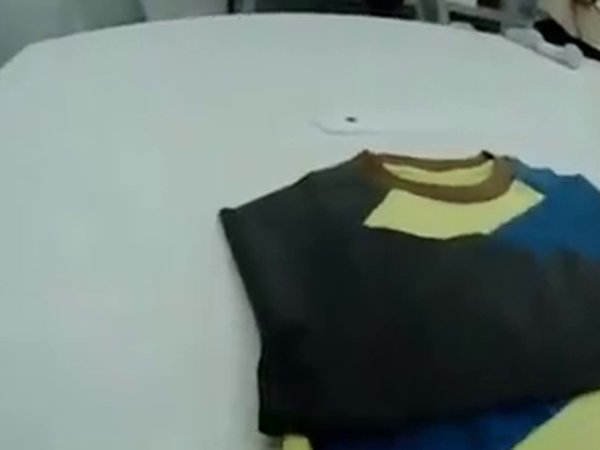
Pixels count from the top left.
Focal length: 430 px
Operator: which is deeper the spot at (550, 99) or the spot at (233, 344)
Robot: the spot at (550, 99)
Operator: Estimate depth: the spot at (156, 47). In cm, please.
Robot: 61 cm
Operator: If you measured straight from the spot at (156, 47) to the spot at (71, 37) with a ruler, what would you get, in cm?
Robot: 29 cm
